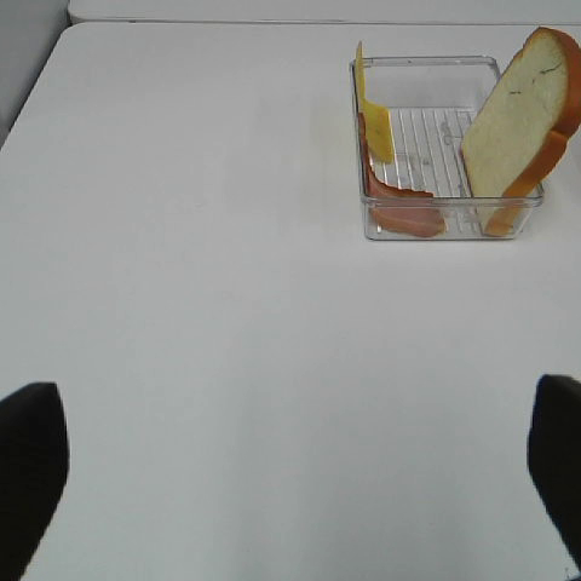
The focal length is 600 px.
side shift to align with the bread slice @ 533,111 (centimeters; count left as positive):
-17.2
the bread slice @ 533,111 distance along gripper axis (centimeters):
33.5
